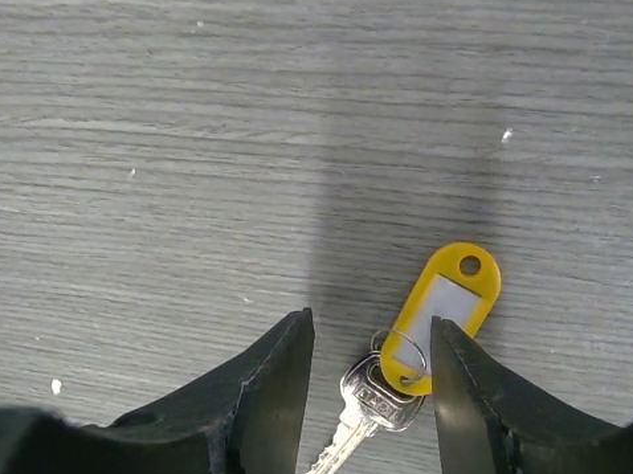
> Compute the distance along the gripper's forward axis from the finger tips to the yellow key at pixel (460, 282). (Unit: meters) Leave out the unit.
0.008
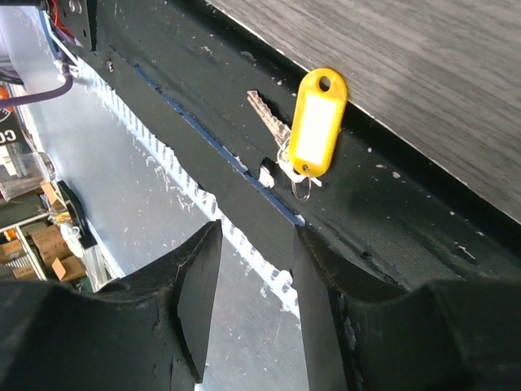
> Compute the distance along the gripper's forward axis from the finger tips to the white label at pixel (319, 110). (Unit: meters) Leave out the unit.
0.030
